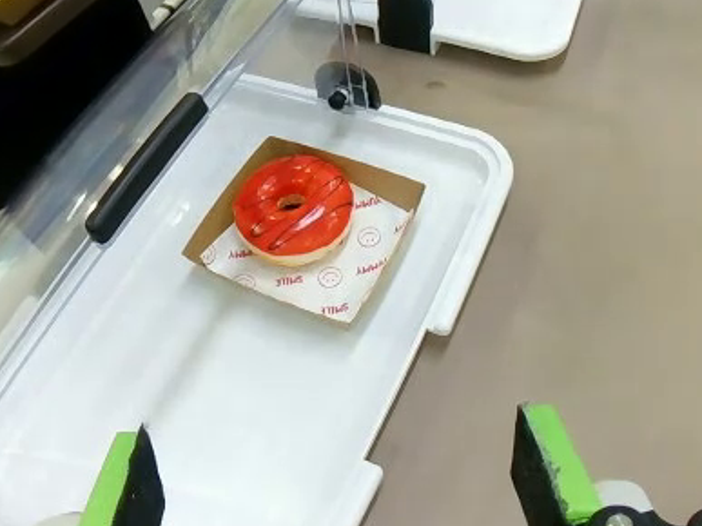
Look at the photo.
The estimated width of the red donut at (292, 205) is 88 millimeters.
